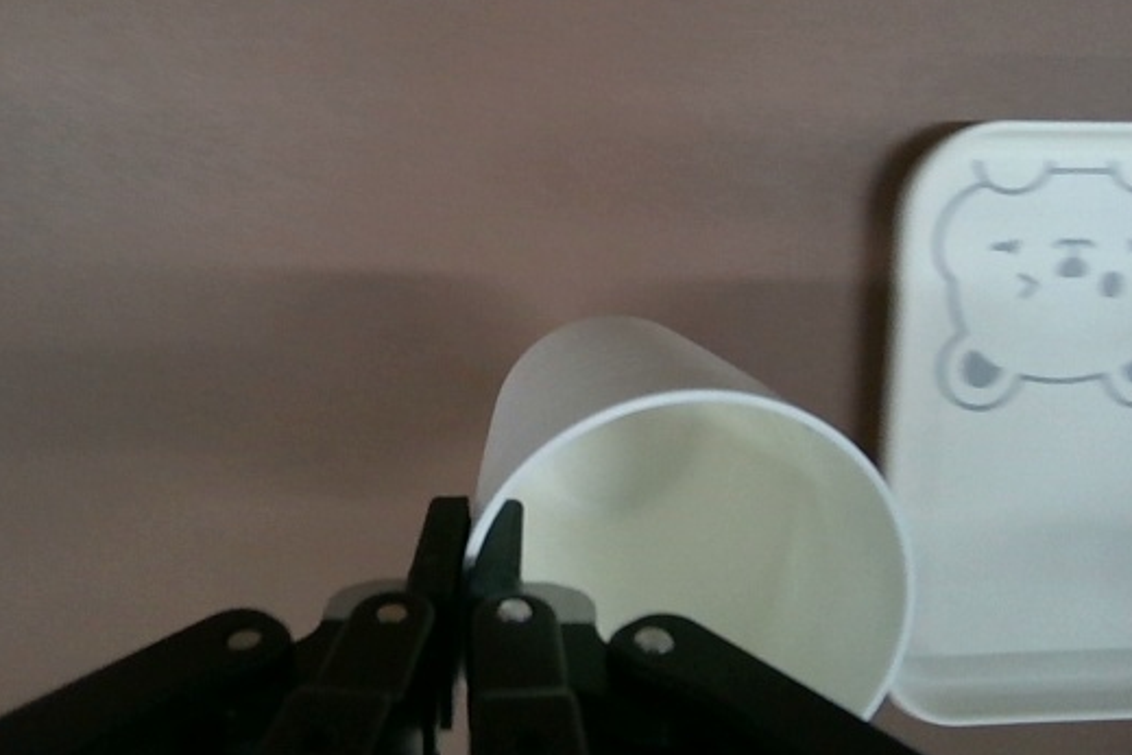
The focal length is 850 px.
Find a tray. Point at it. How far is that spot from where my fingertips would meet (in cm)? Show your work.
Where the fingertips would meet: at (473, 578), depth ≈ 16.4 cm
Tray: at (1041, 577), depth ≈ 31.3 cm
Forward = object depth - fingertip depth = 31.3 - 16.4 = 14.9 cm
Right of the fingertips ≈ 20.3 cm
Down from the fingertips ≈ 5.7 cm
Total distance = sqrt(forward^2 + right^2 + down^2) = sqrt(14.9^2 + 20.3^2 + 5.7^2) = 25.8 cm
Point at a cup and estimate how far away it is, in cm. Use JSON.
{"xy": [716, 533], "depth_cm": 19.7}
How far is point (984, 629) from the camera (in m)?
0.31
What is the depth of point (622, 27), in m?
0.28
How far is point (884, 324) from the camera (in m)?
0.30
